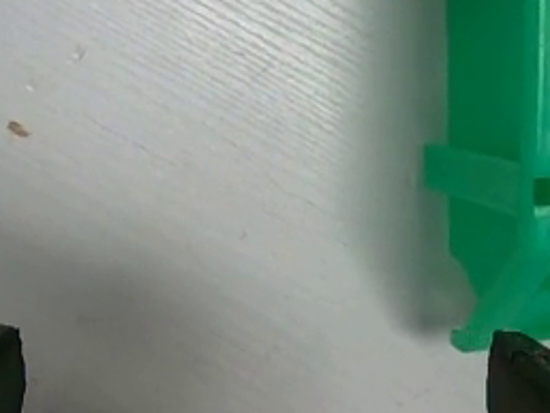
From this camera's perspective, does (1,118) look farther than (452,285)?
No

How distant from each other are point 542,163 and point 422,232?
8.5cm

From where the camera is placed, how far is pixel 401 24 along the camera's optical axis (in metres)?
0.273

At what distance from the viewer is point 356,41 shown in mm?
271

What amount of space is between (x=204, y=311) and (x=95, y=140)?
6.4 centimetres

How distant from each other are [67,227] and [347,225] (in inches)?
3.54

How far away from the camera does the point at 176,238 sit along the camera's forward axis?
268mm

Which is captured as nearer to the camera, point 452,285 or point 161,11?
point 161,11

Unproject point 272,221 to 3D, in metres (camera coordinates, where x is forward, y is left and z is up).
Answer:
(0.273, 0.001, -0.005)

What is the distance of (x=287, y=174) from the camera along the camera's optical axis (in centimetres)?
27.2

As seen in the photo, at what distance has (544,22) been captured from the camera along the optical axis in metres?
0.199

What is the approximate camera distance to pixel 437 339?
28.9 cm

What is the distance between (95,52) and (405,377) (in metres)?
0.149

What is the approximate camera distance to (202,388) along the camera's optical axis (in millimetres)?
276

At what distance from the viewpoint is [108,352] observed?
0.880ft

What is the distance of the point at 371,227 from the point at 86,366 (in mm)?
103

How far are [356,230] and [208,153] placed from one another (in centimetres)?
5.5

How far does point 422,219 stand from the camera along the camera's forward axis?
28.3 centimetres

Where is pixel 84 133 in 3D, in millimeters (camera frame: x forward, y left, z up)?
(259, 58, 22)

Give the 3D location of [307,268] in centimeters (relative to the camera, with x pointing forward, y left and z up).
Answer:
(27.7, -1.1, -2.1)
